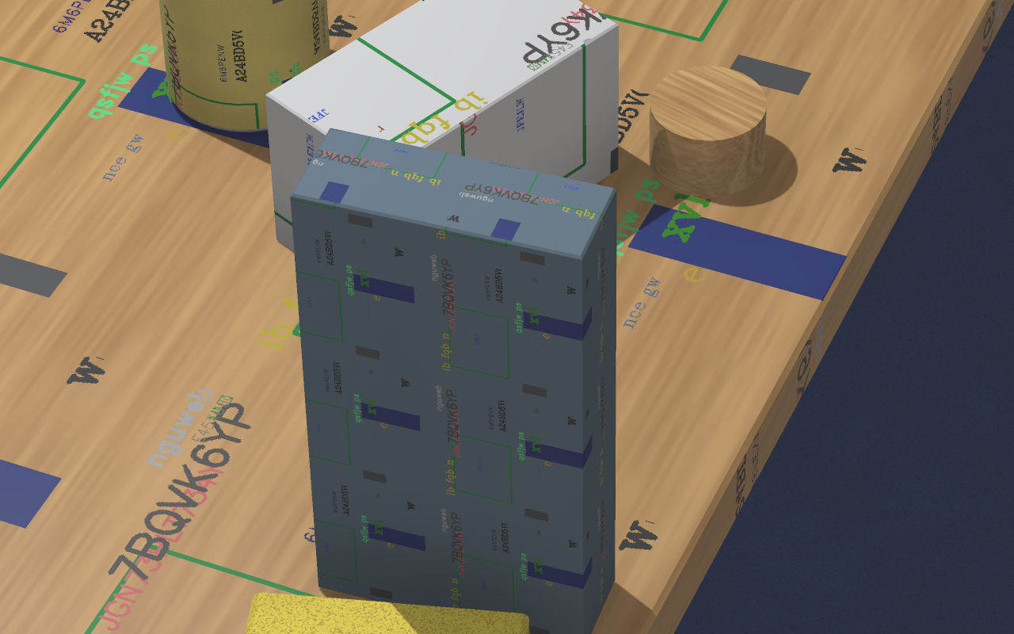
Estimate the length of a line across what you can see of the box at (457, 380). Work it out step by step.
Physical size ≈ 10.4 cm
Edges: (303, 380), (615, 381)
Size in pixels = √((615 − 303)² + (381 − 380)²) = 312 px
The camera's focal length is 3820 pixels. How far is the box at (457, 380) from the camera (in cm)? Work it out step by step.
Distance = focal length × physical size / size in pixels = 3820 × 10.4 / 312 = 127.3 cm
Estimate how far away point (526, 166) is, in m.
1.451
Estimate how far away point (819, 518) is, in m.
2.308
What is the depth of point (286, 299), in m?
1.447
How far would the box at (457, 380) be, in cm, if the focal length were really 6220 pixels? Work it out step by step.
Distance = focal length × physical size / size in pixels = 6220 × 10.4 / 312 = 207.3 cm
